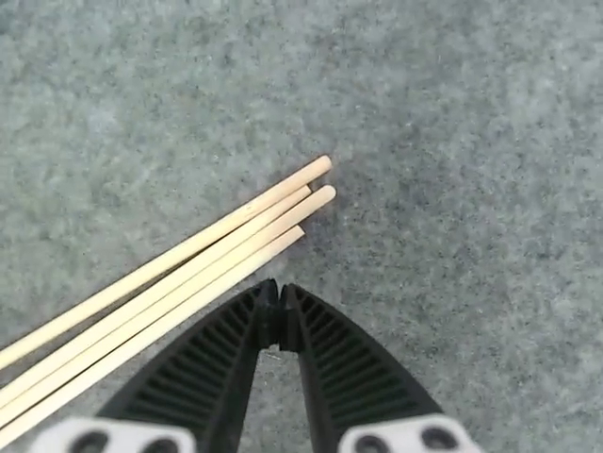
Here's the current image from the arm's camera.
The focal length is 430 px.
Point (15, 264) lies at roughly 157 millimeters from the camera.
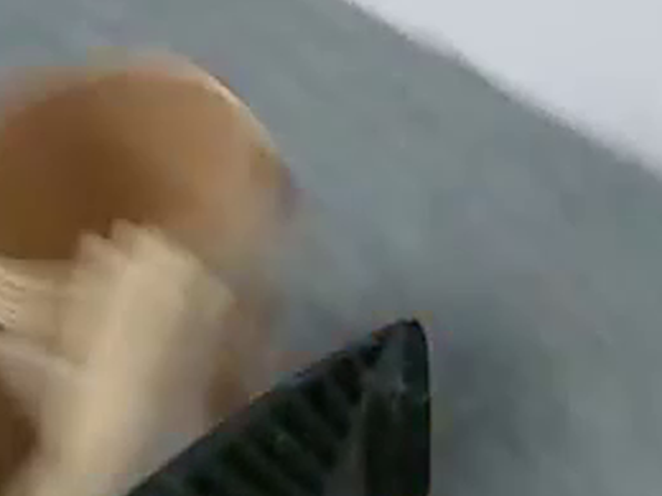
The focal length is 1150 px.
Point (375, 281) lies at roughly 488 millimeters from the camera.
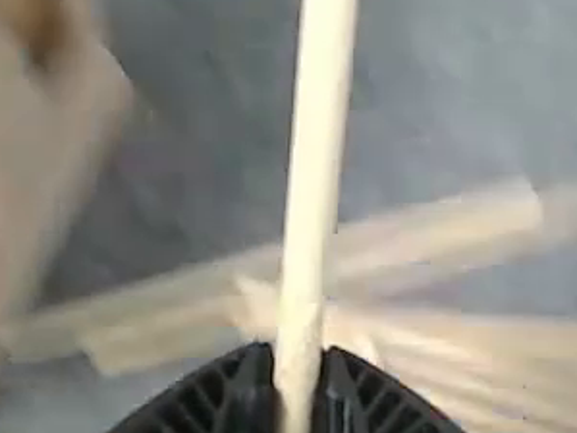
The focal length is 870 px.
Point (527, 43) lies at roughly 363 millimeters from the camera.
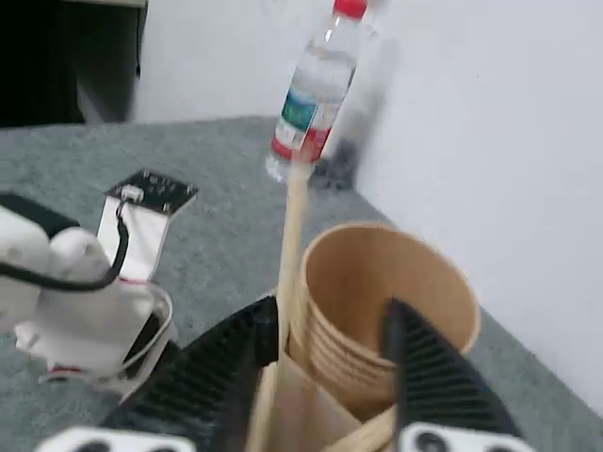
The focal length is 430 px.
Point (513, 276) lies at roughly 411 millimeters from the camera.
